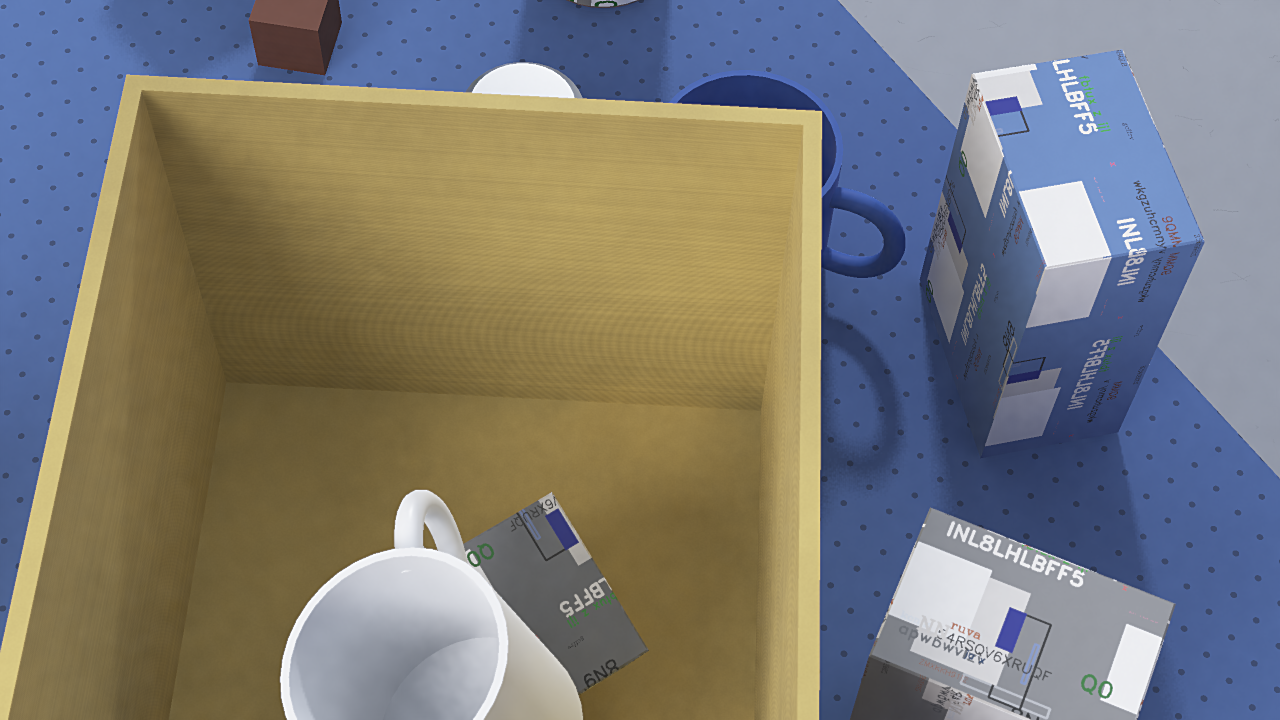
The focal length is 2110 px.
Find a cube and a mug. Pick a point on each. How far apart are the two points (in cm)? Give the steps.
Cube: at (295, 33), depth ≈ 104.0 cm
Mug: at (419, 639), depth ≈ 78.1 cm
Difference across the image ≈ 27.9 cm
Depth difference = 104.0 − 78.1 = 25.9 cm
Total distance = √(difference across the image² + depth difference²) = √(27.9² + 25.9²) = 38.1 cm
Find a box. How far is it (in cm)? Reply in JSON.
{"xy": [1055, 251], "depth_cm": 82.9}
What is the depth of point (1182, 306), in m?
1.93
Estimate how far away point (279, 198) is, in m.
0.84
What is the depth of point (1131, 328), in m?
0.88
